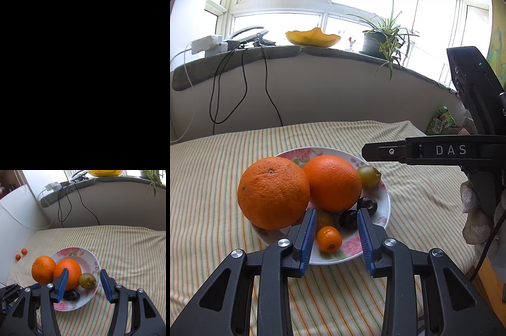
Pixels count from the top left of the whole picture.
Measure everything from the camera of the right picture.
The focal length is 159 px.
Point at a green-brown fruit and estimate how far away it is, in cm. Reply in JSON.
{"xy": [369, 176], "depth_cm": 19.5}
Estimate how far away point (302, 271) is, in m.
0.066
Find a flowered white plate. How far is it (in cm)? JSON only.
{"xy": [382, 196], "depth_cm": 19.8}
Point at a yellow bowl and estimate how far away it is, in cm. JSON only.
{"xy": [312, 37], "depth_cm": 33.3}
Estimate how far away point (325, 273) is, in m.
0.141
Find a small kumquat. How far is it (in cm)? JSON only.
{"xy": [329, 239], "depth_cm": 13.3}
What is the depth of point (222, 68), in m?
0.282
